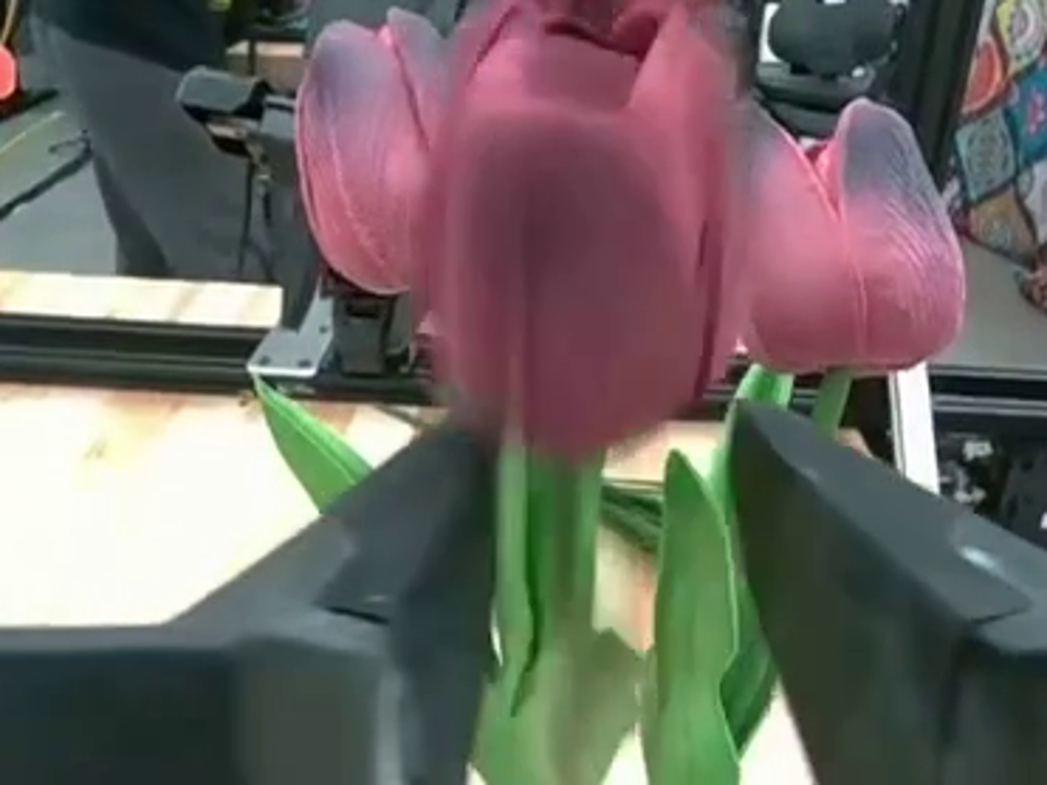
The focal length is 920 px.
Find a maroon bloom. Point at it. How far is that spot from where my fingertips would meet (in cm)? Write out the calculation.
Where the fingertips would meet: at (616, 445), depth: about 11.0 cm
Maroon bloom: at (856, 278), depth: about 14.0 cm
Forward = object depth - fingertip depth = 14.0 - 11.0 = 3.0 cm
Right of the fingertips: about 4.0 cm
Down from the fingertips: about -2.0 cm
Distance = sqrt(forward^2 + right^2 + down^2) = sqrt(3.0^2 + 4.0^2 + (-2.0)^2) = 5.4 cm
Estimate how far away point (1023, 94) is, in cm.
311.6
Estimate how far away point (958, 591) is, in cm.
6.2
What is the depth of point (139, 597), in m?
0.483
